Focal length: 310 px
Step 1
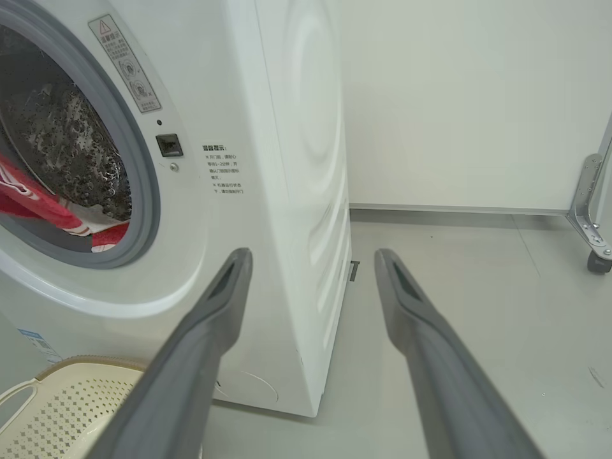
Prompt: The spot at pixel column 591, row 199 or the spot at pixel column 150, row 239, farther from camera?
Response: The spot at pixel column 591, row 199

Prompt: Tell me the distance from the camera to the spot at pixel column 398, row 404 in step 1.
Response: Approximately 51.2cm

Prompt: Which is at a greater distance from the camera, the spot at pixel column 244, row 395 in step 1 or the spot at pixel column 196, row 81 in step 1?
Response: The spot at pixel column 244, row 395 in step 1

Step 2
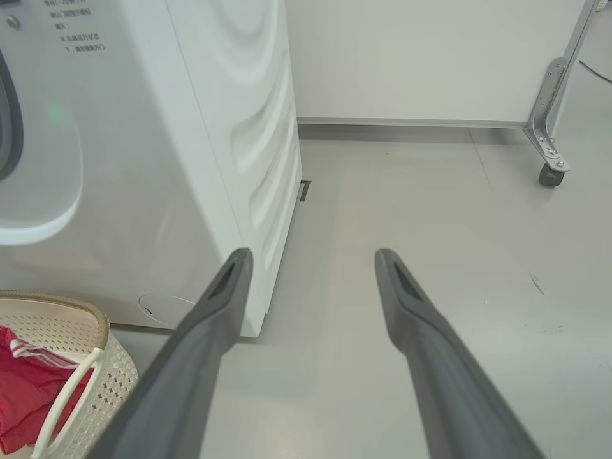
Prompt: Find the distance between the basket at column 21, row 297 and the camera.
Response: Approximately 41.1cm

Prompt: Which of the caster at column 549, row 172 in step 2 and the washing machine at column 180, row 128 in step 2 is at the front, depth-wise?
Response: The washing machine

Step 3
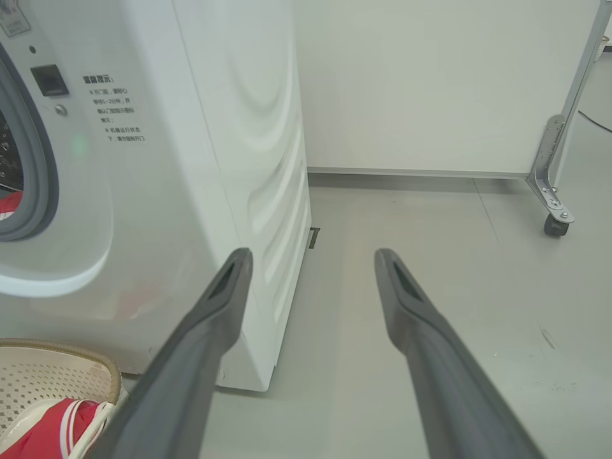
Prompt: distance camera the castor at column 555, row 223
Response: Approximately 70.7cm

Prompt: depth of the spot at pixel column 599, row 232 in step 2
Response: Approximately 61.5cm

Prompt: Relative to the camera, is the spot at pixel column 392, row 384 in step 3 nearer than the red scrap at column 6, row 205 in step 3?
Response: No

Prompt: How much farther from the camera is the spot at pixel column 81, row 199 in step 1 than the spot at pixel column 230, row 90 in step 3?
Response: 15.5cm

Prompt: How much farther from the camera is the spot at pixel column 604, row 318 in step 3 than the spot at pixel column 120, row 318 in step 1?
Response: 10.8cm

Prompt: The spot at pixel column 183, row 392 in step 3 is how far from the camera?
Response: Approximately 6.0cm

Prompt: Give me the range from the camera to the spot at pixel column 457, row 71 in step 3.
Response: Approximately 71.2cm

